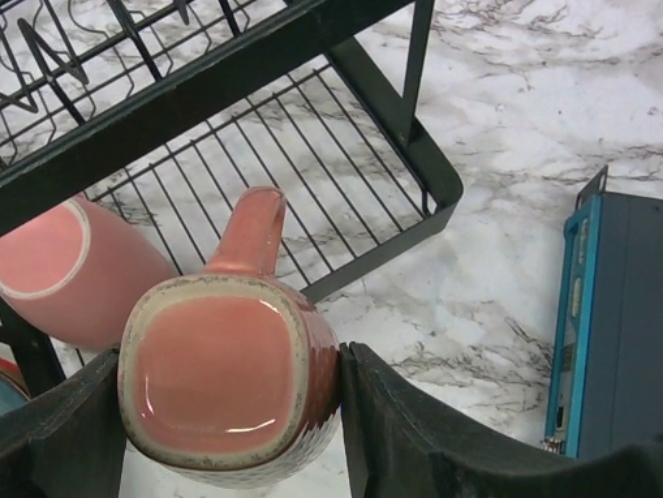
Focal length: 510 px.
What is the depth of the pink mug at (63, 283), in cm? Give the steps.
True size ~ 7.2 cm
Endpoints: (27, 320), (124, 222)
Apparent size = sqrt((124 - 27)**2 + (320 - 222)**2) = 138 px
Depth = focal length * true size / apparent size = 510 * 7.2 / 138 = 26.6 cm
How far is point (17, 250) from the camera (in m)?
0.254
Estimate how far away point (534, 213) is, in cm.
35.3
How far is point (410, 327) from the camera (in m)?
0.343
